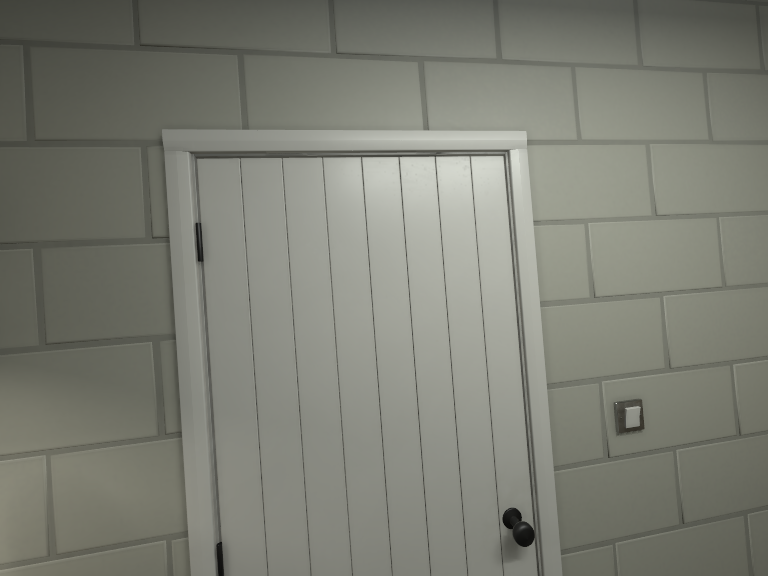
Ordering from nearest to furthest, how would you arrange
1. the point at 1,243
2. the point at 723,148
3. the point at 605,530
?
the point at 1,243
the point at 605,530
the point at 723,148

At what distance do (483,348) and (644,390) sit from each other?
1.657ft

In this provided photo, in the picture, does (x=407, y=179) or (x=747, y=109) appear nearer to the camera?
(x=407, y=179)

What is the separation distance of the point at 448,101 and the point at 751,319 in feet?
3.717

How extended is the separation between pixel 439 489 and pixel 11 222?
45.67 inches

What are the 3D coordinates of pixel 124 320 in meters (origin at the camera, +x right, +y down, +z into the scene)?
(-0.585, 0.073, 0.610)

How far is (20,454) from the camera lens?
58.0cm

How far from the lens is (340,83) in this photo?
687 millimetres

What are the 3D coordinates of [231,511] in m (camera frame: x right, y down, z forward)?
(-0.355, 0.520, 0.630)

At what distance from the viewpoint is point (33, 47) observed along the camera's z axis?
60.0 cm

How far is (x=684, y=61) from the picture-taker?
82.4 centimetres

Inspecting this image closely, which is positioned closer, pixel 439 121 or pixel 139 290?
pixel 139 290

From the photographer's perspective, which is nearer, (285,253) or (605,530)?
(285,253)

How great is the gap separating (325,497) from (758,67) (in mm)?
1811

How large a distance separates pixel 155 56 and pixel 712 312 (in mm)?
1651

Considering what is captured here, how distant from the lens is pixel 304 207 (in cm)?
66.8

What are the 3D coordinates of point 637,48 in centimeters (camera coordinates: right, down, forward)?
(75.3, -71.2, 80.5)

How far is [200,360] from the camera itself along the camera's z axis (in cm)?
61.8

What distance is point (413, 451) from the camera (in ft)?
2.259

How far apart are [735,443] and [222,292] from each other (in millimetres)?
1519

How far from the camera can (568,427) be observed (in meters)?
0.746

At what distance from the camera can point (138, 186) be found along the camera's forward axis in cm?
62.1

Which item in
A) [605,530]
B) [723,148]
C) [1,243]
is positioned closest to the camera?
[1,243]
